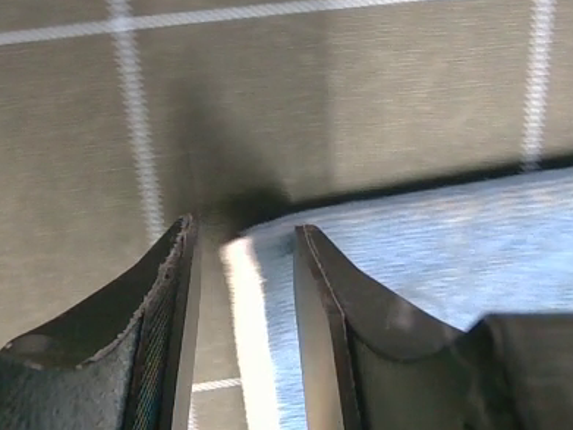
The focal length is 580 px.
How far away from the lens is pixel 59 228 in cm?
14.8

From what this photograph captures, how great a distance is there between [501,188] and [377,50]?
5.1 cm

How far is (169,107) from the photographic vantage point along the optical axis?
5.47 inches

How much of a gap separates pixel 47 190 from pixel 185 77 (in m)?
0.05

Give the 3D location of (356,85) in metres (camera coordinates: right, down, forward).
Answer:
(0.018, -0.033, 0.144)

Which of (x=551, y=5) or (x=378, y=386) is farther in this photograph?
(x=551, y=5)

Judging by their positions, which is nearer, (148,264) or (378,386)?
(378,386)

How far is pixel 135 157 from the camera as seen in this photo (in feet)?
0.47

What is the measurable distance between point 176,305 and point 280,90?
0.06 m

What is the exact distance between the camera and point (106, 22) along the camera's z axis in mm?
128

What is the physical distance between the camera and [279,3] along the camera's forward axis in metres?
0.13

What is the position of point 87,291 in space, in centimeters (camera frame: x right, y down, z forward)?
(-5.5, 2.1, 15.7)

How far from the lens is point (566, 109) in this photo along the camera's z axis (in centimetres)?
15.6

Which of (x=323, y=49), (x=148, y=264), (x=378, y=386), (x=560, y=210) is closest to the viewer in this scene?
(x=378, y=386)

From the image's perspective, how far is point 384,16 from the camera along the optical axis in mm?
138

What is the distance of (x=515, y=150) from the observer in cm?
15.9

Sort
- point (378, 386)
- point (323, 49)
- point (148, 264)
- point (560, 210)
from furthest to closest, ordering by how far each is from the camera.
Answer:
point (560, 210) → point (323, 49) → point (148, 264) → point (378, 386)

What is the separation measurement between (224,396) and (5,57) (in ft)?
0.38

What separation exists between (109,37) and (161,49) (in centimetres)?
1.2

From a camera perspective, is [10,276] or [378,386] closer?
[378,386]

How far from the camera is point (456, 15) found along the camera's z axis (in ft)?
0.46

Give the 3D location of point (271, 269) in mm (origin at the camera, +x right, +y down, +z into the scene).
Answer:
(-4, 14, 155)

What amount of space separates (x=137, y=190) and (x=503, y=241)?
0.326ft
